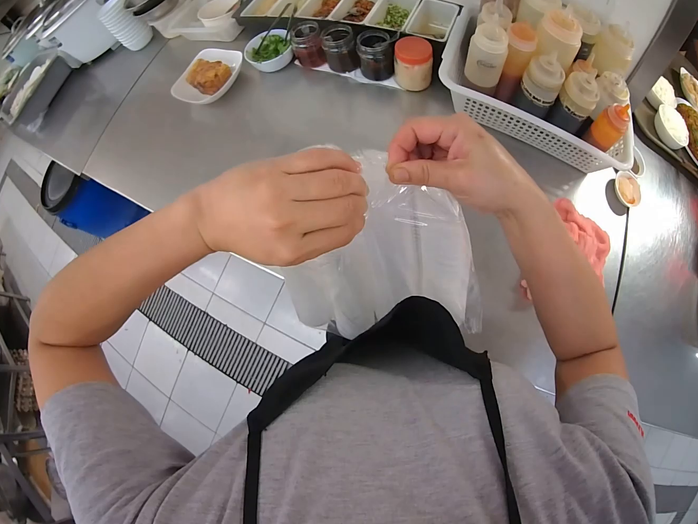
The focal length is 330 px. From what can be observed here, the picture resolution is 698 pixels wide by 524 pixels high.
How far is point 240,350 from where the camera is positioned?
1.309 m

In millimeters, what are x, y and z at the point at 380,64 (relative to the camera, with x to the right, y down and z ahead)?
(60, -344, 495)

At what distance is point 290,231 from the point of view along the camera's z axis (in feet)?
0.597

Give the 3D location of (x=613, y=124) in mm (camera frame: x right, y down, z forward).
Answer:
(377, -184, 312)

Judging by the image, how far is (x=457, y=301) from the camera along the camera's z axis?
362 millimetres

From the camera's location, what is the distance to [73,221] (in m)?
0.995

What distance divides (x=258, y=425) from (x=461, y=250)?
0.236 meters

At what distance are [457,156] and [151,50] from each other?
3.287 feet

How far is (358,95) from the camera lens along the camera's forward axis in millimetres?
603

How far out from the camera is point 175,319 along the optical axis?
1375mm

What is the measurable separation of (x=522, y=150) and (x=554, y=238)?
0.325m

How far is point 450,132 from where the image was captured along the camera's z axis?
207 millimetres

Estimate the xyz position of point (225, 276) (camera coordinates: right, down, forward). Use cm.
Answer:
(-56.9, 7.2, 143.2)

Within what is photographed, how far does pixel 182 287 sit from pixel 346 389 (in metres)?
1.424

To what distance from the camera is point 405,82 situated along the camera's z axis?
494 mm

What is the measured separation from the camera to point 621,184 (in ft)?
1.332

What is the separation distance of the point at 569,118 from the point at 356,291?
41.2cm
